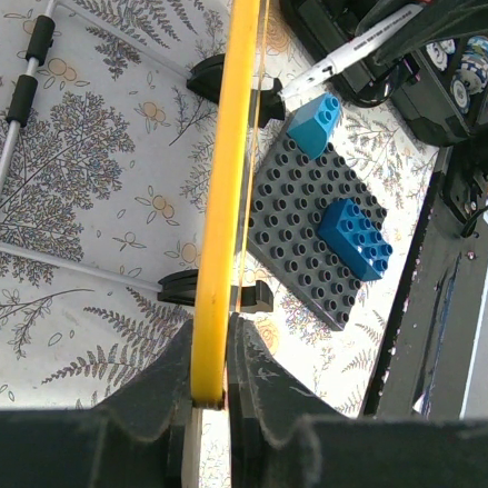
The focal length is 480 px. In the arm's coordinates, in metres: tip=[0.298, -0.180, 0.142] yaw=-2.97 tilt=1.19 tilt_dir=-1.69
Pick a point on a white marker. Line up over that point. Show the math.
White marker: pixel (357, 49)
Going straight down, the gripper lands at: (78, 350)
Offset right in the image ≈ 0.077 m
Offset up in the image ≈ 0.137 m
Image right, in the arm's axes = (cos(yaw), sin(yaw)) = (cos(-2.97), sin(-2.97)) = (-0.985, -0.171)
Image up, in the arm's axes = (-sin(yaw), cos(yaw)) = (0.171, -0.985)
Move = offset right × image right + offset up × image up = 0.077 × (-0.985, -0.171) + 0.137 × (0.171, -0.985) = (-0.052, -0.148) m
Target = tip + move = (0.298, -0.180) + (-0.052, -0.148) = (0.246, -0.328) m
Length of the move = √((-0.052)² + (-0.148)²) = 0.157 m
Lined up before the move (within 0.02 m)? 0.157 ≥ 0.02, so no
